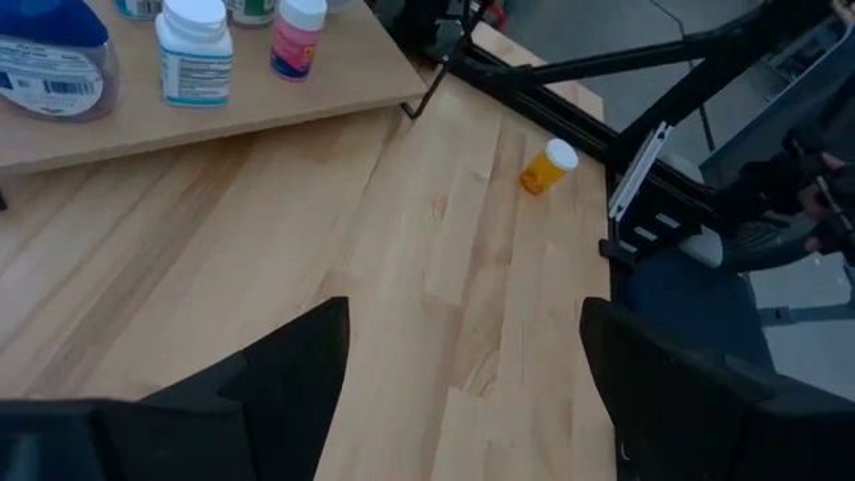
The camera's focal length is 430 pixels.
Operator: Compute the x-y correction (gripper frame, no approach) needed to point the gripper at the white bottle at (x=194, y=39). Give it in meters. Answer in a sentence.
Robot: The sideways and vertical offset from the gripper's axis to the white bottle at (x=194, y=39) is 0.18 meters left and 0.09 meters up.
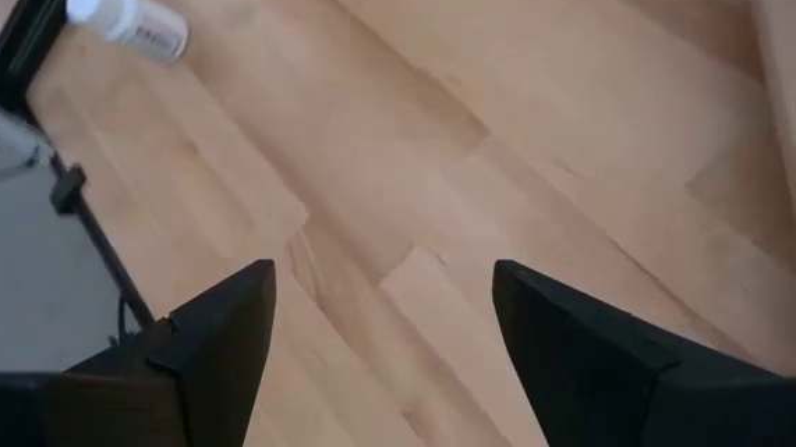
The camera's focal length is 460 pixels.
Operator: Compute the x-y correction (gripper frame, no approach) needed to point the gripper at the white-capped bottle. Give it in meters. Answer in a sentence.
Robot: The sideways and vertical offset from the gripper's axis to the white-capped bottle is 0.21 meters left and 0.07 meters up.
